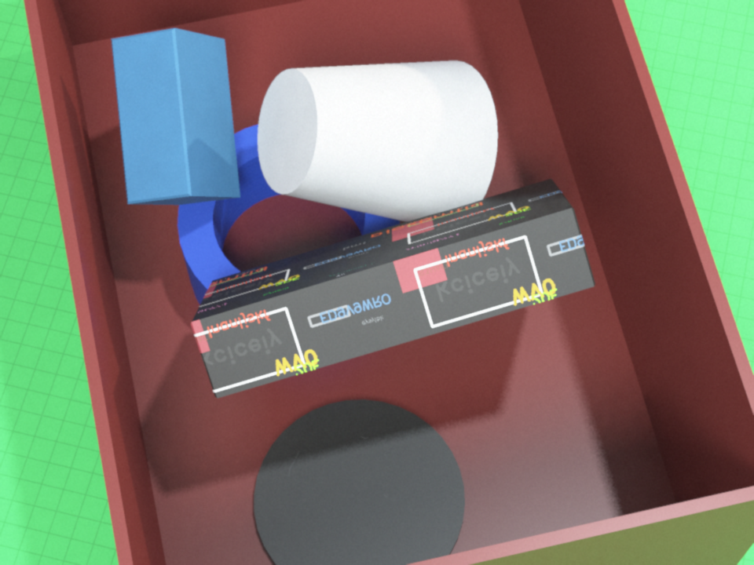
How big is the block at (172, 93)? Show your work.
Real size ≈ 8.3 cm
Endpoints: (166, 29), (184, 204)
Size in the image = sqrt((184 - 166)^2 + (204 - 29)^2) = 176 px
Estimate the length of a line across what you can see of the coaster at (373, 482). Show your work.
Real size ≈ 10.1 cm
Endpoints: (256, 482), (463, 482)
Size in the image = 463 - 256 = 207 px
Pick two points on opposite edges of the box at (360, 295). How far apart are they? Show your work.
Real size ≈ 16.8 cm
Endpoints: (198, 344), (579, 230)
Size in the image = sqrt((579 - 198)^2 + (344 - 230)^2) = 398 px
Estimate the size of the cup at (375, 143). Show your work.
Real size ≈ 11.2 cm
Endpoints: (258, 149), (496, 137)
Size in the image = sqrt((496 - 258)^2 + (149 - 137)^2) = 238 px
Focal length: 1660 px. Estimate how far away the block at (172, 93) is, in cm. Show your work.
Depth = focal length * real size / size in the image = 1660 * 8.3 / 176 = 78.3 cm
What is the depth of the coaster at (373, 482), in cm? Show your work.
Depth = focal length * real size / size in the image = 1660 * 10.1 / 207 = 81.0 cm
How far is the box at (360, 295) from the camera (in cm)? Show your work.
Depth = focal length * real size / size in the image = 1660 * 16.8 / 398 = 70.1 cm
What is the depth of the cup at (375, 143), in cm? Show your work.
Depth = focal length * real size / size in the image = 1660 * 11.2 / 238 = 78.1 cm
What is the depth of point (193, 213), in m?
0.83
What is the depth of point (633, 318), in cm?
82.2
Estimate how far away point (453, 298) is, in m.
0.70
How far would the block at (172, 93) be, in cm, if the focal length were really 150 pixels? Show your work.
Depth = focal length * real size / size in the image = 150 * 8.3 / 176 = 7.1 cm
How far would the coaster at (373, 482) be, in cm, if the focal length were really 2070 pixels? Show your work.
Depth = focal length * real size / size in the image = 2070 * 10.1 / 207 = 101.0 cm
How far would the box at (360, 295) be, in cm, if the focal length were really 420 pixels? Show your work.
Depth = focal length * real size / size in the image = 420 * 16.8 / 398 = 17.7 cm
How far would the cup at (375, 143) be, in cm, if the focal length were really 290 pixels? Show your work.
Depth = focal length * real size / size in the image = 290 * 11.2 / 238 = 13.6 cm
